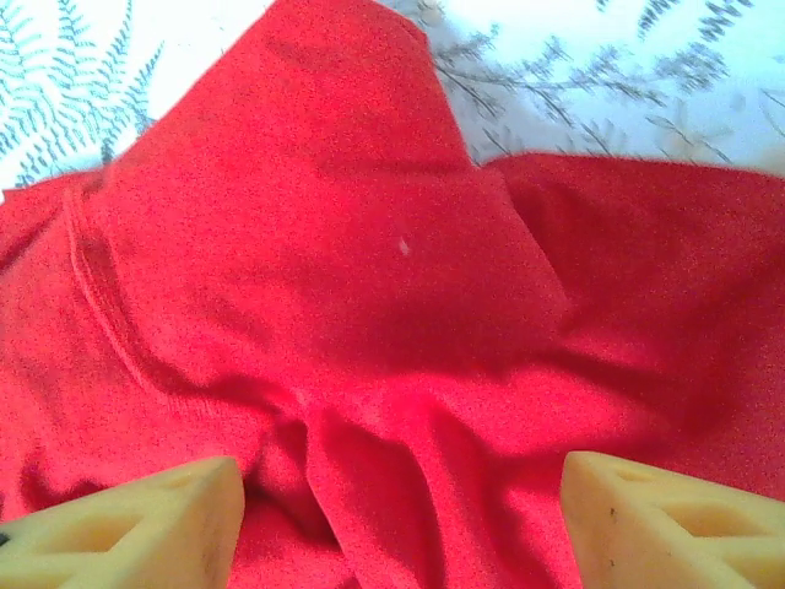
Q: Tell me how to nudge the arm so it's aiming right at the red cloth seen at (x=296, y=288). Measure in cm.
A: left by 2.9 centimetres and up by 1.7 centimetres
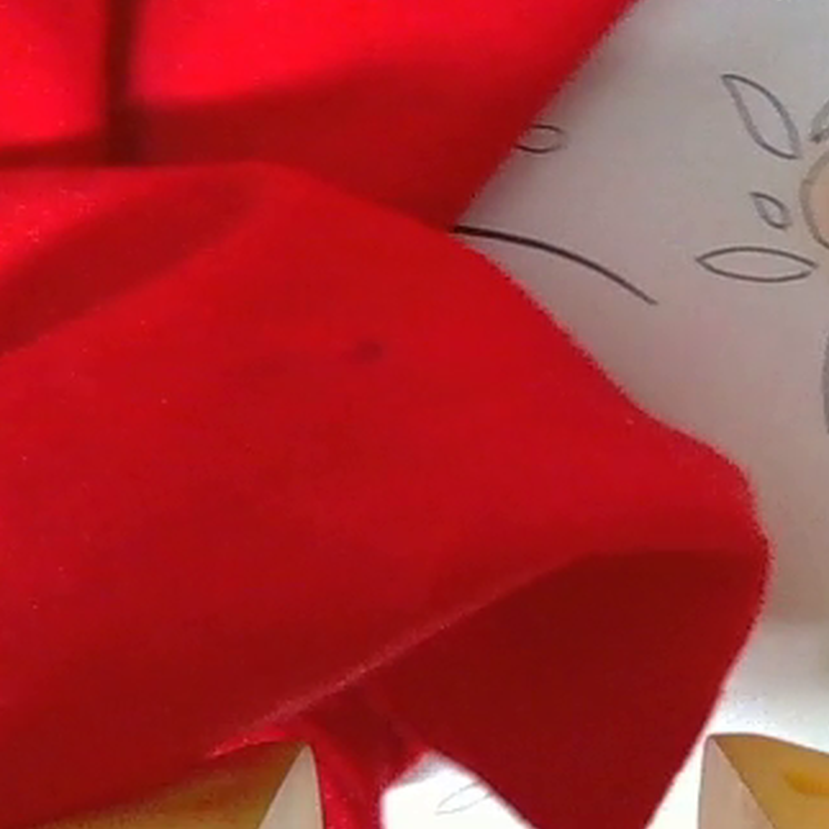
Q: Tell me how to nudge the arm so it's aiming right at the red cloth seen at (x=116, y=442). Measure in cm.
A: left by 3.8 centimetres and up by 2.7 centimetres
